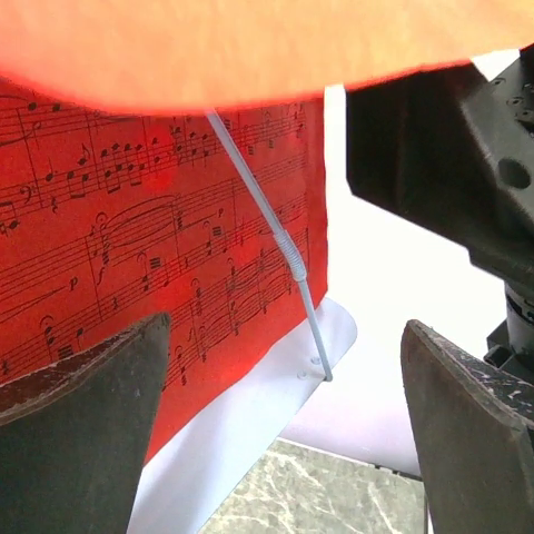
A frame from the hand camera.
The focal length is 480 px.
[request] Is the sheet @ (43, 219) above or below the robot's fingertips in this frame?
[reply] above
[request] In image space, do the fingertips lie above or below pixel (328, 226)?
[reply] below
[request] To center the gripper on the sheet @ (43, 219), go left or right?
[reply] left
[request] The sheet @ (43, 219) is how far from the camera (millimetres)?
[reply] approx. 119 mm
